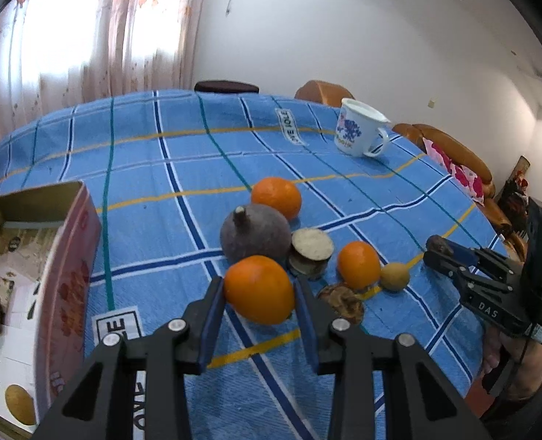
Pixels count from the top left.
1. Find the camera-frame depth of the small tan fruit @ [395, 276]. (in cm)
Maybe 16.8 cm.
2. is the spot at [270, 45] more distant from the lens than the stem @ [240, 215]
Yes.
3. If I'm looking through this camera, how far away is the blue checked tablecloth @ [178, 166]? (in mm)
Depth: 250 mm.
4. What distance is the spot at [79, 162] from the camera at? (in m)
0.220 m.
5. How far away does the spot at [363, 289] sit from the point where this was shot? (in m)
I'd say 0.173 m.
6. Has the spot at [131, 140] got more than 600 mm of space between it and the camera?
No.
